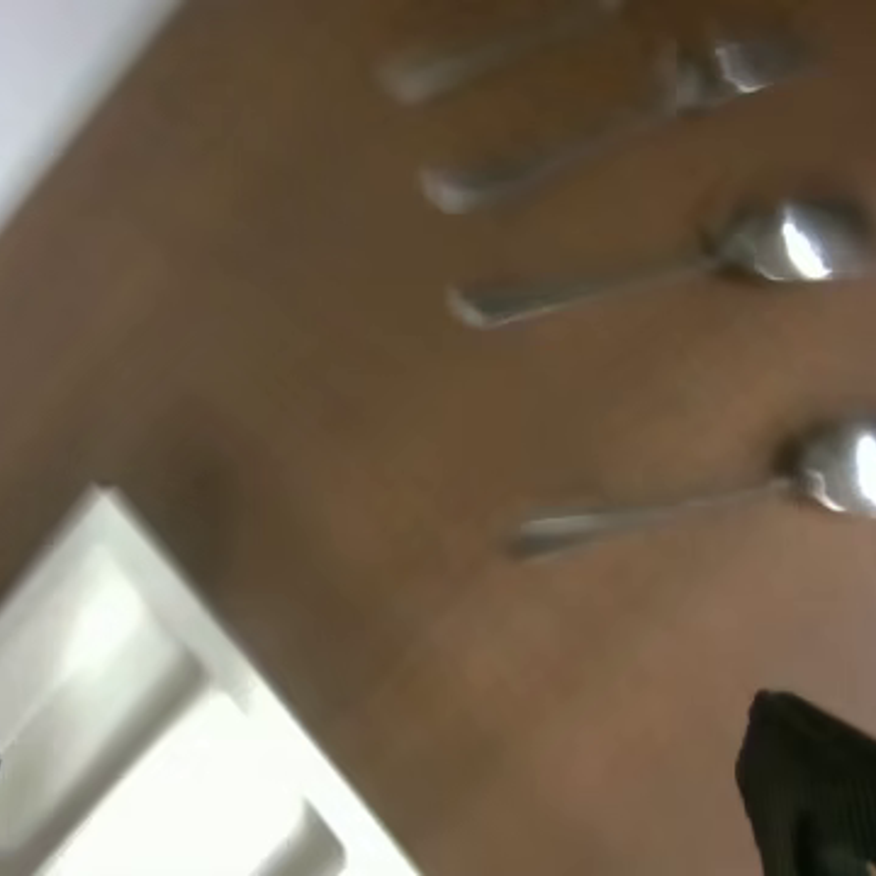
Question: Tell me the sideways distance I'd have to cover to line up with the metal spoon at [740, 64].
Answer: Right by 17.8cm

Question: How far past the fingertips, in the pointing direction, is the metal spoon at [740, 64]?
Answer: Around 33.8cm

